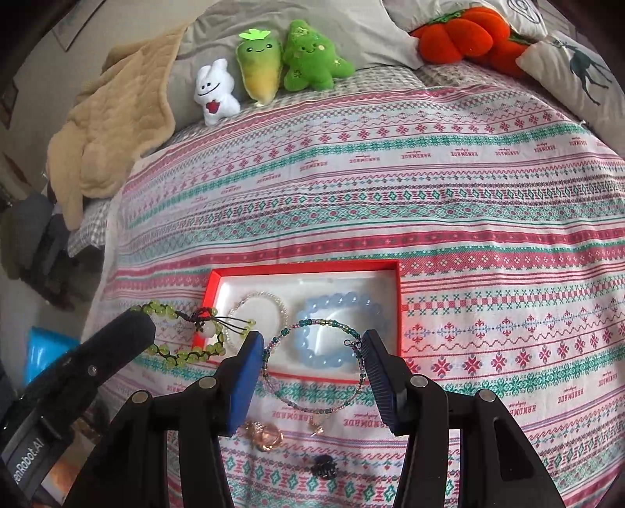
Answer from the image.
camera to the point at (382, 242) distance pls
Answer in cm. About 24.5 cm from the camera.
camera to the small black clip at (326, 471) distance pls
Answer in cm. About 16.7 cm from the camera.
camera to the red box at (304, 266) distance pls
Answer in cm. About 21.3 cm from the camera.
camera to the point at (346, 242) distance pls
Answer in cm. About 25.6 cm from the camera.
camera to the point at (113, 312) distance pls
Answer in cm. About 33.8 cm from the camera.
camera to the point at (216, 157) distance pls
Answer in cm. About 39.7 cm from the camera.
